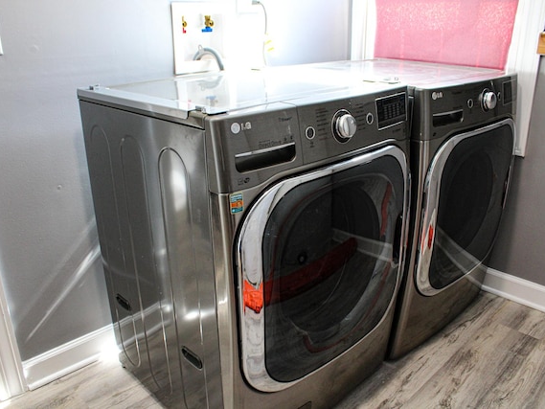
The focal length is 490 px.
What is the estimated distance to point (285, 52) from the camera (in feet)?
6.82

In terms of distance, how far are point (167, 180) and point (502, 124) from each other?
1175 millimetres

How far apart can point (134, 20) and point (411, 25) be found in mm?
1183

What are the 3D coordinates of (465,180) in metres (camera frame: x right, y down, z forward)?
(0.63, -0.08, 1.60)

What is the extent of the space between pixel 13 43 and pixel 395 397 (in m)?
1.53

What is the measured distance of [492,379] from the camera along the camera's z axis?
163cm

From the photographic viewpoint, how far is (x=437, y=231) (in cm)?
155

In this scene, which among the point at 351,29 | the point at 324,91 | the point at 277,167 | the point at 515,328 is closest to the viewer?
the point at 277,167

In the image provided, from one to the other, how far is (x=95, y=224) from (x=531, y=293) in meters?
1.72

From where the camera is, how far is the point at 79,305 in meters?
1.65

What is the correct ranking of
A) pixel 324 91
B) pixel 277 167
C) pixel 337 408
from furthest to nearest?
pixel 337 408
pixel 324 91
pixel 277 167

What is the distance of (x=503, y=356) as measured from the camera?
5.71ft

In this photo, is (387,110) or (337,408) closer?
(387,110)

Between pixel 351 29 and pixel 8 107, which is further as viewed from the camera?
pixel 351 29

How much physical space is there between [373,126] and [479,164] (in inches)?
23.5

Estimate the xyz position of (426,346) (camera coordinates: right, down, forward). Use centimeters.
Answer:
(57, 52, 180)

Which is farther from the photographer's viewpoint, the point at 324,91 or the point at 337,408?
the point at 337,408

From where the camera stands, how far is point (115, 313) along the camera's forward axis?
5.46ft

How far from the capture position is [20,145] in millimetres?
1402

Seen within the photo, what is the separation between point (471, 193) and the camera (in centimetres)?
166

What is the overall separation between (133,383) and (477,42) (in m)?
1.79

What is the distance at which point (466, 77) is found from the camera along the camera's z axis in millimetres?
1643

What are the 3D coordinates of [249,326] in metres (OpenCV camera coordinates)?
(-0.05, 0.28, 1.11)
